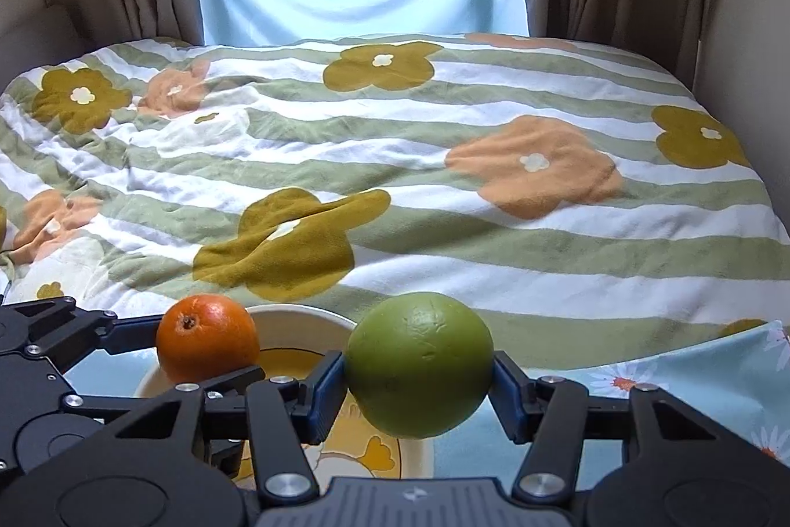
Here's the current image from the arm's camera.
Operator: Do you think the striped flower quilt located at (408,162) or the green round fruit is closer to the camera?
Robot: the green round fruit
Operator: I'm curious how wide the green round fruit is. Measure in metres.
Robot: 0.04 m
